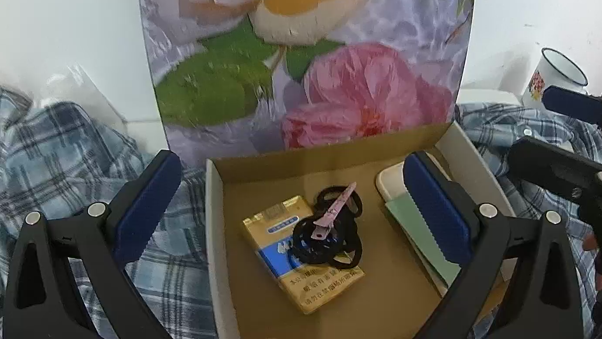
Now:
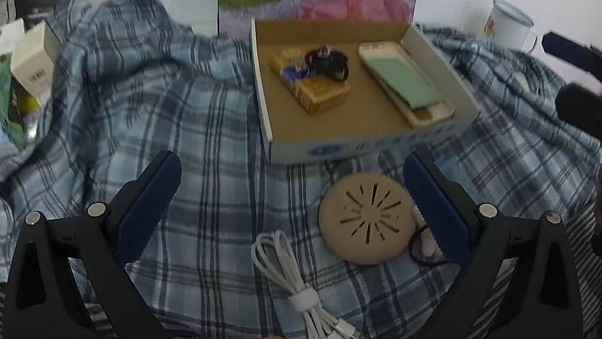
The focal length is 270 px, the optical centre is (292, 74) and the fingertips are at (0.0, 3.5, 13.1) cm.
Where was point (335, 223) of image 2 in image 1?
out of view
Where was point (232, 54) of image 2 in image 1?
[186, 214]
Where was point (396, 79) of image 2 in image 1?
[428, 235]
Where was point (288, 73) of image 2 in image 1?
[268, 258]
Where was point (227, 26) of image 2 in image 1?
[180, 149]
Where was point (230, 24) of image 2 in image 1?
[184, 146]
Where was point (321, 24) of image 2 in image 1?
[319, 152]
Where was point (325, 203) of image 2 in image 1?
out of view
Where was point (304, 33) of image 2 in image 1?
[292, 168]
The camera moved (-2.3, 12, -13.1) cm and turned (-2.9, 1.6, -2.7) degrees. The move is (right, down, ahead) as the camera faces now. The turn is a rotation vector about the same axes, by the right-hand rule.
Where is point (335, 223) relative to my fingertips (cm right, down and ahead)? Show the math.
Same point in image 1: out of view, so can't triangulate
Depth by eye ≈ 17.7 cm
Right of the camera ≈ 3.2 cm
Down from the camera ≈ 11.1 cm
Offset = (right, down, depth) - fingertips = (3.2, 11.1, 17.7) - (0.0, 3.5, 13.1) = (3.2, 7.6, 4.6) cm
If I closed now, would that point be between the fingertips? no
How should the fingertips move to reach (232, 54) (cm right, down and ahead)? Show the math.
Same point in image 1: (186, 214)
Lens distortion: too large to triangulate
Depth by eye ≈ 31.5 cm
Right of the camera ≈ -7.2 cm
Down from the camera ≈ -2.3 cm
Offset = (right, down, depth) - fingertips = (-7.2, -2.3, 31.5) - (0.0, 3.5, 13.1) = (-7.2, -5.8, 18.4) cm
If I closed now, would that point be between the fingertips? no
